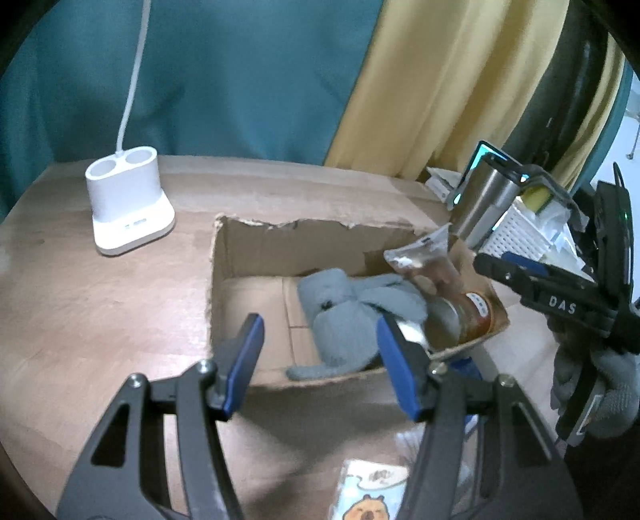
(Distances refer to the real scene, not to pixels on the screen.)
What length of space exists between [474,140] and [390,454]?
61.1 cm

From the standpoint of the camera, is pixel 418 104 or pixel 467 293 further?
pixel 418 104

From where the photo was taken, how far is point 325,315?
170mm

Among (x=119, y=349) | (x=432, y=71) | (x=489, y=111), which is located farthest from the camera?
(x=489, y=111)

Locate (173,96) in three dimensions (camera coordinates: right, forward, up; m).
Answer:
(-0.223, 0.264, 0.250)

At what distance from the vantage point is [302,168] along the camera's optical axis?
1.379ft

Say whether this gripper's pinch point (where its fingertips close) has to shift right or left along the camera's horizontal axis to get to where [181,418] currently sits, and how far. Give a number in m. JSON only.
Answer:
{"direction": "left", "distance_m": 0.037}

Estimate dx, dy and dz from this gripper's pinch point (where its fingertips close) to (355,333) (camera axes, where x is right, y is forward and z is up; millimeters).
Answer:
(24, 25, -14)

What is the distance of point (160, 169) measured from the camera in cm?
31.2

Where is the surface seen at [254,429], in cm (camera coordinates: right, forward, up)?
(-4.5, 13.6, -11.8)

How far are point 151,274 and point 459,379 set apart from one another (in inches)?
9.62

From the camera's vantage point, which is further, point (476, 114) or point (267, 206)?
point (476, 114)

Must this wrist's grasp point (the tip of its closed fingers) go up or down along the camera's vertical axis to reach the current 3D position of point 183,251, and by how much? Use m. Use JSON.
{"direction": "up", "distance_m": 0.043}

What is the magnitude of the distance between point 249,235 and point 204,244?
8.4 centimetres

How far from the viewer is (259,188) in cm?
33.9

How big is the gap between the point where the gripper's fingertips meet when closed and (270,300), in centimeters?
9.0

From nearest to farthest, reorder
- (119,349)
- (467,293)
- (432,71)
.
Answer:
1. (119,349)
2. (467,293)
3. (432,71)

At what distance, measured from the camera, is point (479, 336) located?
0.187 metres

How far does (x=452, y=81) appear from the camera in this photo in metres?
0.334

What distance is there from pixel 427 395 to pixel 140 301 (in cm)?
22.0

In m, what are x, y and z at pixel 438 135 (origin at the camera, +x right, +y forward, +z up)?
(0.271, 0.458, 0.281)

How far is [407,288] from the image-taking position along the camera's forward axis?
20.5 cm

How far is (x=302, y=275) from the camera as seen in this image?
236 mm

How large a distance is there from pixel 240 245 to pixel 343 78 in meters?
0.319

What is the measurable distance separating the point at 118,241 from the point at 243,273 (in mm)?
143

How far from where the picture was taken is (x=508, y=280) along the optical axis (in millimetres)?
150

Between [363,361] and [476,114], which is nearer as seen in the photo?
[363,361]
